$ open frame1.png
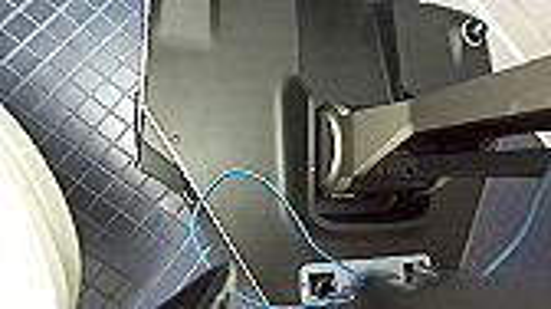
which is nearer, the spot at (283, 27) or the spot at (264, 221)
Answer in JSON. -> {"estimate": "spot at (264, 221)"}
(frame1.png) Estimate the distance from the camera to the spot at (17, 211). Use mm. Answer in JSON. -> {"estimate_mm": 231}
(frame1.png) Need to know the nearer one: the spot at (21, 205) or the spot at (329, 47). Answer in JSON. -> {"estimate": "spot at (21, 205)"}
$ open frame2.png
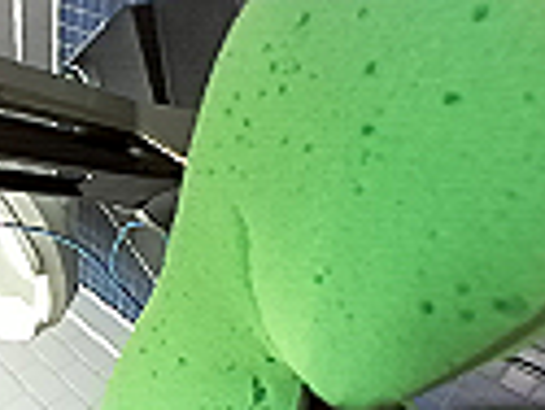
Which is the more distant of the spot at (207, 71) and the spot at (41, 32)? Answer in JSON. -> {"estimate": "spot at (41, 32)"}
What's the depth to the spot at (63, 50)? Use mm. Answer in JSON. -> {"estimate_mm": 1128}
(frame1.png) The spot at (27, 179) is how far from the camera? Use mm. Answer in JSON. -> {"estimate_mm": 244}
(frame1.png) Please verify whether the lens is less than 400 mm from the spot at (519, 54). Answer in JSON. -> {"estimate": false}
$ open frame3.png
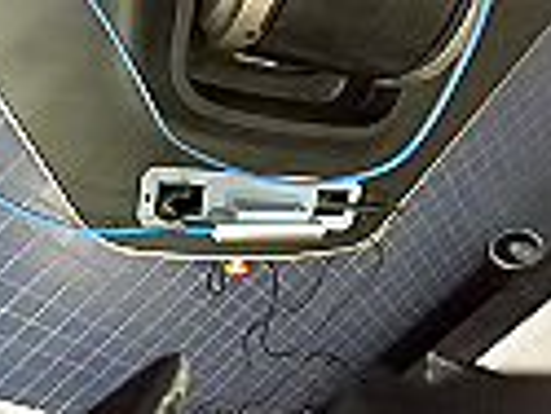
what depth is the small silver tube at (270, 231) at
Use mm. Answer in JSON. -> {"estimate_mm": 338}
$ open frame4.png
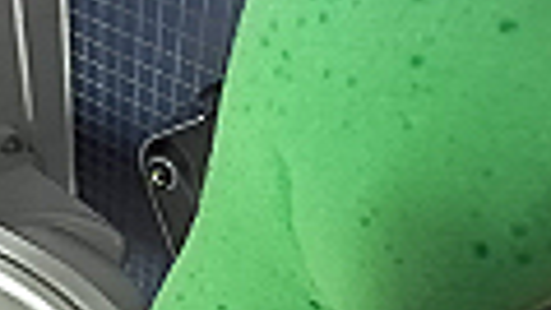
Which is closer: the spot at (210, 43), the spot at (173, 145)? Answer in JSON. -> {"estimate": "spot at (173, 145)"}
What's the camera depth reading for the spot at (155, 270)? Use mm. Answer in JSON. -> {"estimate_mm": 1280}
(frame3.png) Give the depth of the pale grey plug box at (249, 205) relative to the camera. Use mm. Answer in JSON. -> {"estimate_mm": 344}
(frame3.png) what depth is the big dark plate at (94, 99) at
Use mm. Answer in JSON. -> {"estimate_mm": 268}
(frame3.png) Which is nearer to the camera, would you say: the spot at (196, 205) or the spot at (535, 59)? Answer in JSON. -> {"estimate": "spot at (196, 205)"}
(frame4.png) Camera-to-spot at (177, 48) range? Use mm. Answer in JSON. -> {"estimate_mm": 877}
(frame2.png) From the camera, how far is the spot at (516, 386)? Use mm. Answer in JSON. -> {"estimate_mm": 728}
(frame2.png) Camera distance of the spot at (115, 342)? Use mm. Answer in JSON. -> {"estimate_mm": 1233}
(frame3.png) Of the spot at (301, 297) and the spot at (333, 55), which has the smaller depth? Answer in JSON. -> {"estimate": "spot at (333, 55)"}
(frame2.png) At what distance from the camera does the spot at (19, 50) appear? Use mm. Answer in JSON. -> {"estimate_mm": 1088}
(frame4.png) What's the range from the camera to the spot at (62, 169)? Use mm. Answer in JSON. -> {"estimate_mm": 1211}
